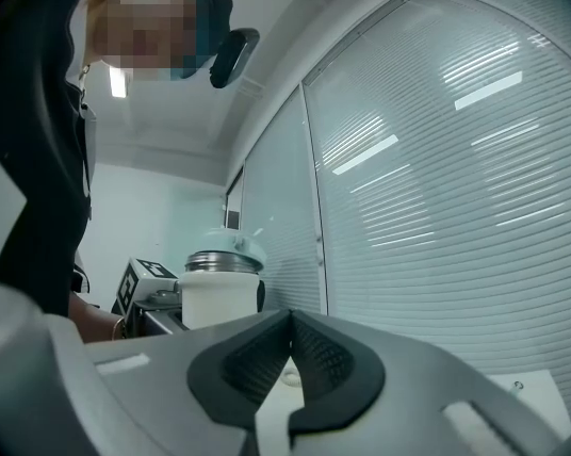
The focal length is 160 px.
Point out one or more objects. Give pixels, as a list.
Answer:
- bottle (219,295)

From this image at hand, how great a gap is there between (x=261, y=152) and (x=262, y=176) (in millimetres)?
307

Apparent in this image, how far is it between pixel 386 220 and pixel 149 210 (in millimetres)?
2725

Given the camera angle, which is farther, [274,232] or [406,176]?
[274,232]

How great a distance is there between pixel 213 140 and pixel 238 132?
1.563ft

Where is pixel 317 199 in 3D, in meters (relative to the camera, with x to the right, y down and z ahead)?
(0.145, -0.127, 0.706)

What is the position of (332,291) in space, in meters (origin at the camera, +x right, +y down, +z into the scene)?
(0.179, 0.240, 0.570)

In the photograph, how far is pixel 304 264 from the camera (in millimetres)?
734

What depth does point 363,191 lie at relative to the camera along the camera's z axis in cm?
53.2

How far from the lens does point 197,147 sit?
8.554ft

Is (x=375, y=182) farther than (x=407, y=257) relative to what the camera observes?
Yes

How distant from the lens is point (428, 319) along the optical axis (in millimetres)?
293

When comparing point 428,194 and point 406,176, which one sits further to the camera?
point 406,176

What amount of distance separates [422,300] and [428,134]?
479mm

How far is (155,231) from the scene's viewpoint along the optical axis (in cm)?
192.4

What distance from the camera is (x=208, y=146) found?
2728mm

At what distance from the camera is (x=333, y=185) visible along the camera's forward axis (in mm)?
653

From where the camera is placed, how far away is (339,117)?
0.672m
